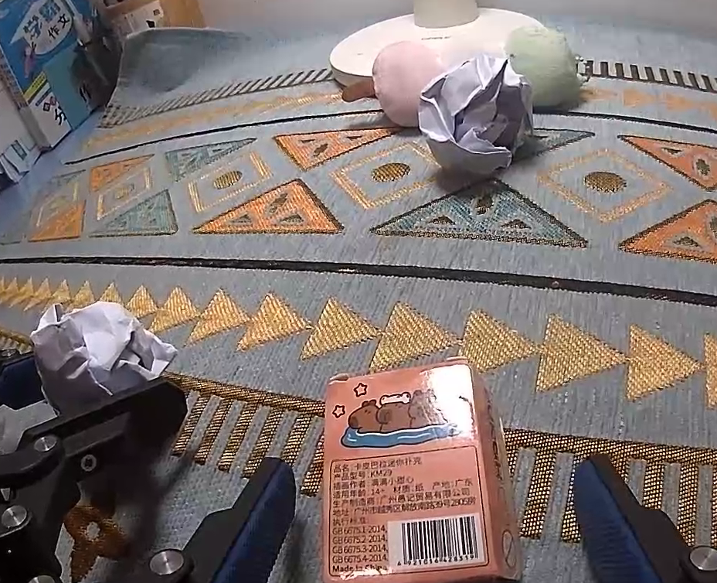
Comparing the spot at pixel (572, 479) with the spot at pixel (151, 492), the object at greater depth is the spot at pixel (151, 492).
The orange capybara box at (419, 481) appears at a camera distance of 0.101 metres.
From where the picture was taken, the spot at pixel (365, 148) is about 0.244 metres away.
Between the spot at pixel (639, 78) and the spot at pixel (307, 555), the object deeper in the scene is the spot at pixel (639, 78).
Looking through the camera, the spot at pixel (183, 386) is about 0.167 metres away.
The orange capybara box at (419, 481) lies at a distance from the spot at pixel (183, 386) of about 0.103 metres.
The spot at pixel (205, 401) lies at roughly 0.159 metres from the camera.
